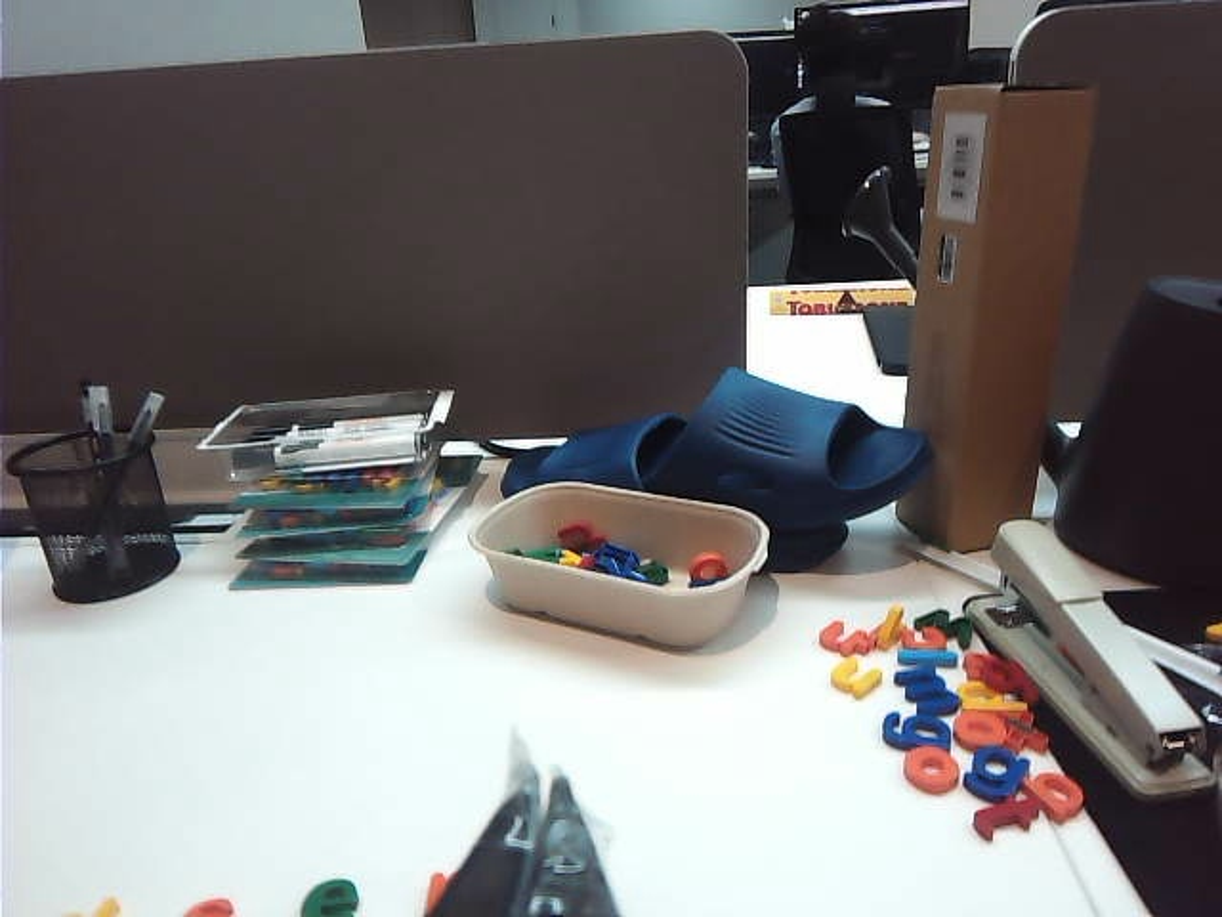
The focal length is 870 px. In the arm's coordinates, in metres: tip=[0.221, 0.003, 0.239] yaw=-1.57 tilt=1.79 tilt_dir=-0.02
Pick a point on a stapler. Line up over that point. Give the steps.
Stapler: at (1051, 619)
Spot straight below the gripper: below the image
Gap right in the image ≈ 0.215 m
Gap up in the image ≈ 0.324 m
Image right, in the arm's axes = (cos(yaw), sin(yaw)) = (cos(-1.57), sin(-1.57)) = (0.001, -1.000)
Image up, in the arm's axes = (-sin(yaw), cos(yaw)) = (1.000, 0.001)
Move = gap right × image right + gap up × image up = 0.215 × (0.001, -1.000) + 0.324 × (1.000, 0.001) = (0.324, -0.215) m
Goal = tip + move = (0.221, 0.003) + (0.324, -0.215) = (0.545, -0.212) m
Distance to move = √(0.324² + (-0.215)²) = 0.389 m
Lined up to begin with (within 0.02 m)? 0.389 ≥ 0.02, so no
